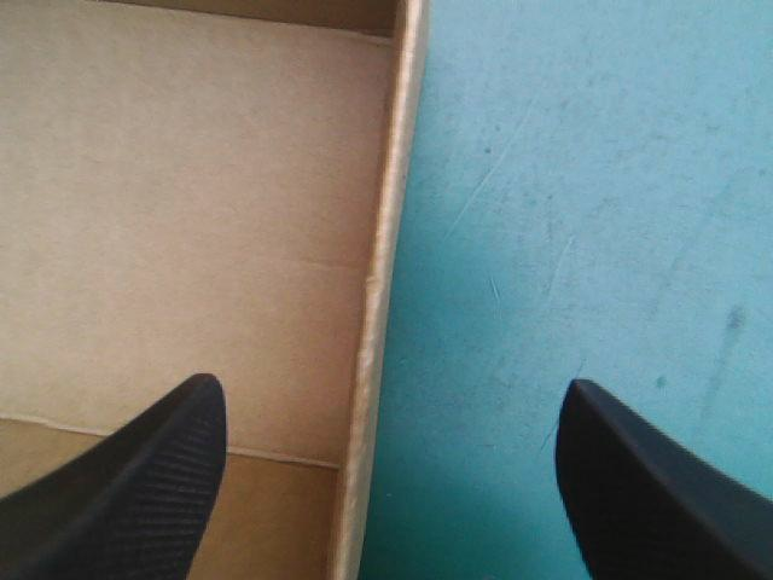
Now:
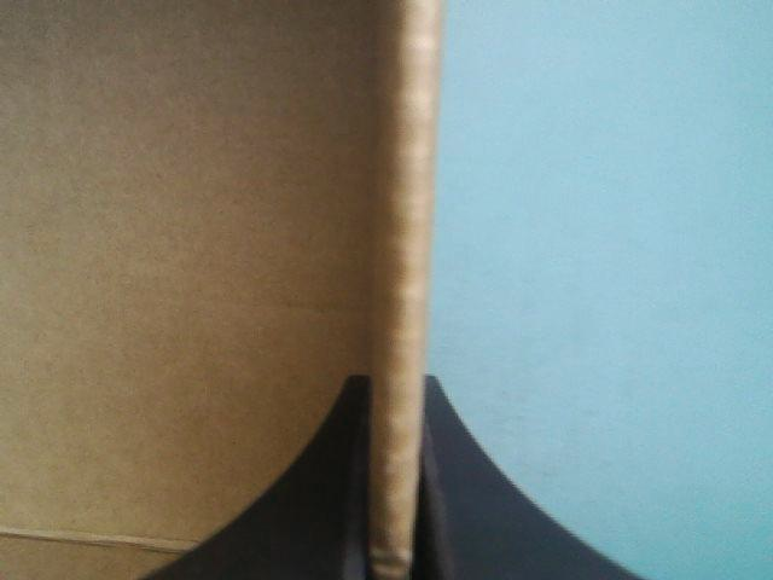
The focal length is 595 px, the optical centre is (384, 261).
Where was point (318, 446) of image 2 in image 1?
on the gripper
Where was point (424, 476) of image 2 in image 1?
on the gripper
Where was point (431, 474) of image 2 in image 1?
on the gripper
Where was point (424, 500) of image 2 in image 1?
on the gripper
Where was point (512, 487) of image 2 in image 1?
on the gripper
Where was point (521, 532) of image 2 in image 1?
on the gripper
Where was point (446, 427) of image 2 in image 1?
on the gripper
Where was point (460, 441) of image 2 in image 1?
on the gripper
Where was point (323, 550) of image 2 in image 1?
on the gripper
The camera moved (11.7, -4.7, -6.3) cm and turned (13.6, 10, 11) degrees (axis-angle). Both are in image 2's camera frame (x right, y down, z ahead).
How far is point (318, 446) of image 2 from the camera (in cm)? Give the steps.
In image 1: it moves with the camera, so can't triangulate
Depth ≈ 9.0 cm
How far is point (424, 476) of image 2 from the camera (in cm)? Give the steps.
In image 1: it moves with the camera, so can't triangulate
Depth ≈ 8.3 cm
